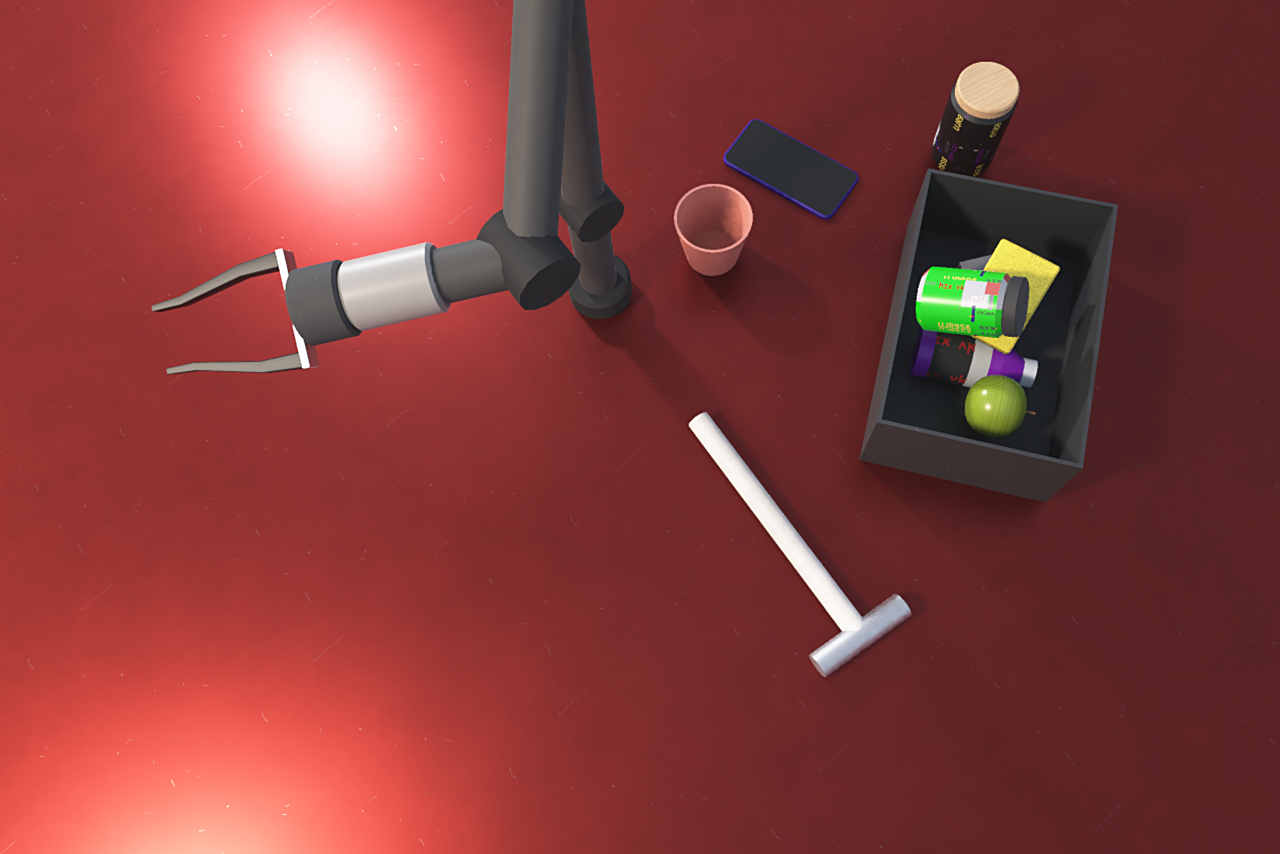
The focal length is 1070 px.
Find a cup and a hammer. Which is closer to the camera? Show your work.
Cup: pixel (713, 227), depth: about 127.1 cm
Hammer: pixel (803, 559), depth: about 111.5 cm
Compare the depths: 111.5 < 127.1
Closer to the camera: hammer
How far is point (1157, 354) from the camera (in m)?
1.20
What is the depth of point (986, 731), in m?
1.07
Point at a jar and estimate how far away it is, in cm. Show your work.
Pixel: (975, 118)
Edge pixels: (945, 108), (1005, 129)
Apparent size = sqrt((1005 - 945)^2 + (129 - 108)^2) = 64 px
Real size: about 7.0 cm
Distance = focal length * real size / apparent size = 1070 * 7.0 / 64 = 117.0 cm
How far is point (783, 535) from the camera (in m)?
1.12
